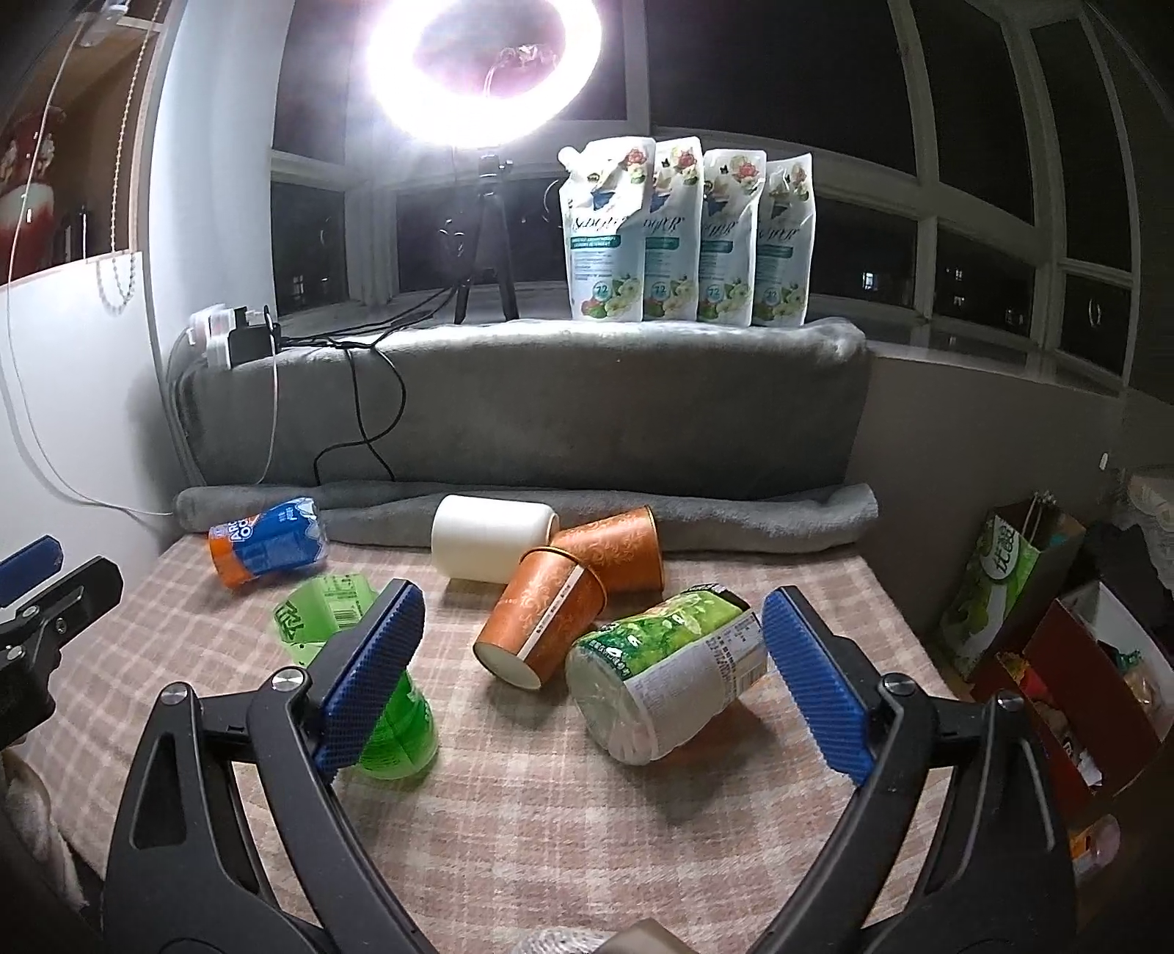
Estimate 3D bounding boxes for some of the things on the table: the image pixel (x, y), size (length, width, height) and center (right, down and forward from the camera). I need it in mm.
1. white cylindrical container: [643, 685]; [101, 65, 81]; [50, 120, 232] mm

